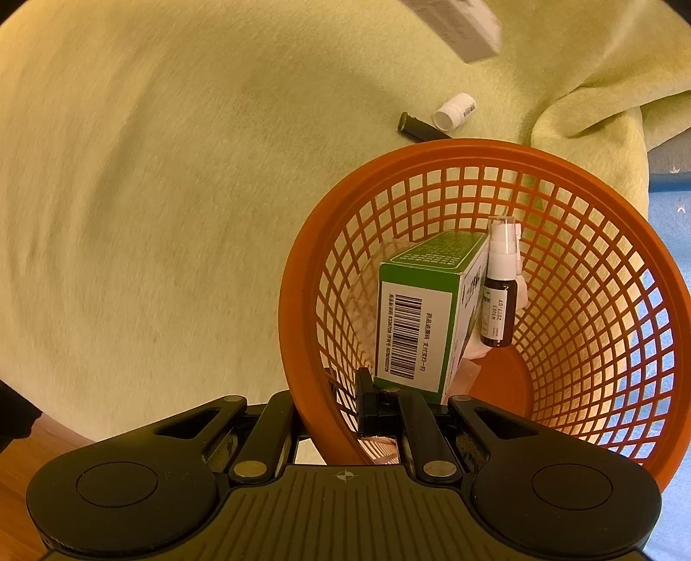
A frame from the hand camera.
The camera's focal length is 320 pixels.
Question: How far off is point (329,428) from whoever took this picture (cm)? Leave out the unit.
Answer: 8.5

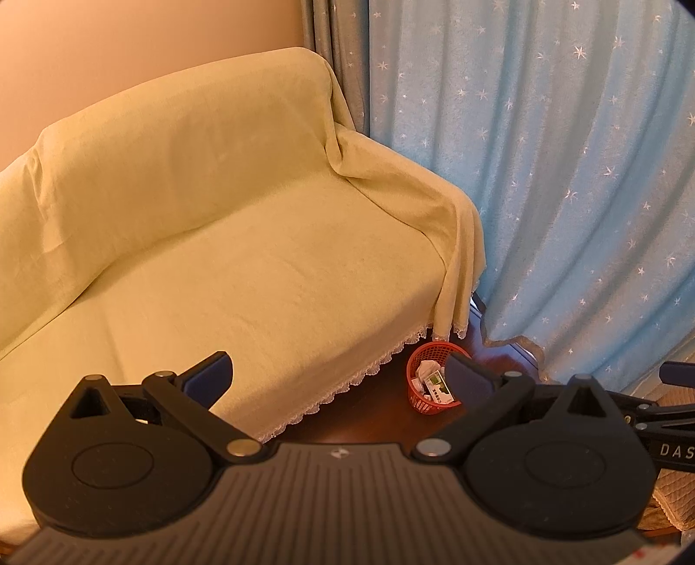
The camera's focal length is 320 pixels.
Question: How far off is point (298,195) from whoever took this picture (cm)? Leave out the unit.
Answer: 74.2

